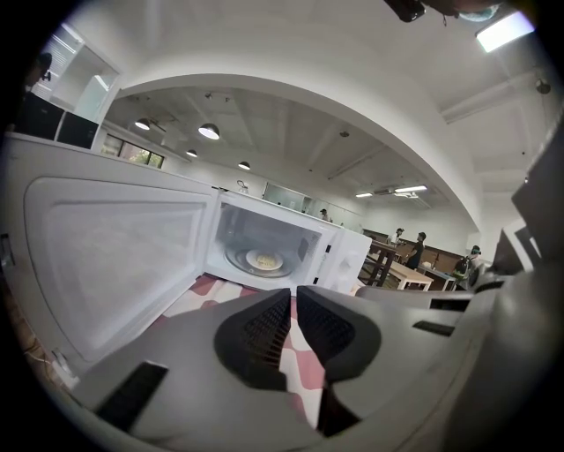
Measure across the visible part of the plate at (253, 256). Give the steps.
Physical span: about 12.2 cm
Edges: (246, 257), (282, 264)
Span in pixels = sqrt((282 - 246)^2 + (264 - 257)^2) = 37 px
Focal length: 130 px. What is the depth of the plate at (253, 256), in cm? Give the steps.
Depth = focal length * physical span / span in pixels = 130 * 12.2 / 37 = 42.9 cm
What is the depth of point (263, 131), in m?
2.870
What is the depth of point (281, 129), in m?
2.683
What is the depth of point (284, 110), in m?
2.117
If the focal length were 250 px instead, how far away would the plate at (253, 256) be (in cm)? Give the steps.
Depth = focal length * physical span / span in pixels = 250 * 12.2 / 37 = 82.4 cm
